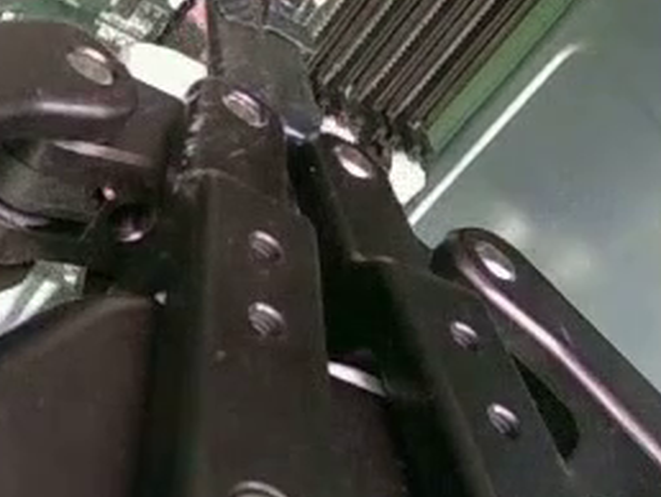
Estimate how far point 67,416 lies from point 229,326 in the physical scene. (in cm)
About 1.5 centimeters.
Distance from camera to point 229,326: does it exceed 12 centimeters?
No.
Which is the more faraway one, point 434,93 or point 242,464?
Point 434,93.
